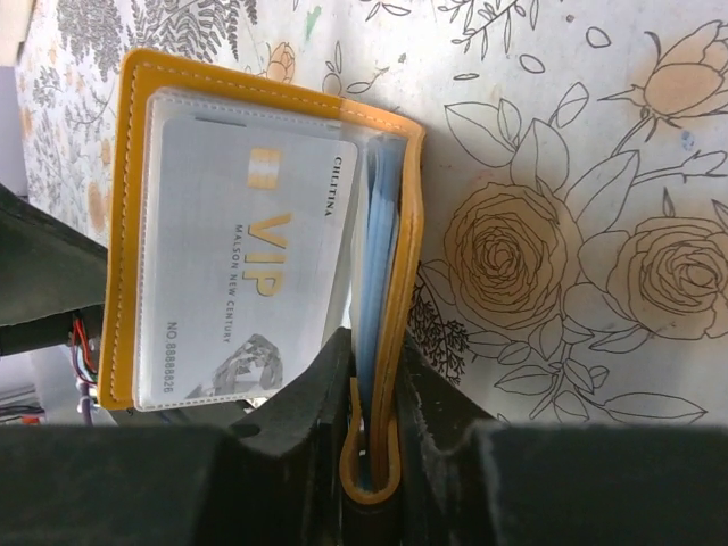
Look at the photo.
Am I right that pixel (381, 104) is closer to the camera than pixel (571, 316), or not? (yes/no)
no

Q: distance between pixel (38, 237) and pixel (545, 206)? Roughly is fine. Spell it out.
fourteen centimetres

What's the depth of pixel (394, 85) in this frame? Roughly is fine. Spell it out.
fifteen centimetres

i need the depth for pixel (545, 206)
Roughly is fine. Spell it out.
twelve centimetres

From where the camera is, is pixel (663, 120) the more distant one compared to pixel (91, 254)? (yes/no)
no

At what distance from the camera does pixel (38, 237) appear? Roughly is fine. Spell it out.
fourteen centimetres

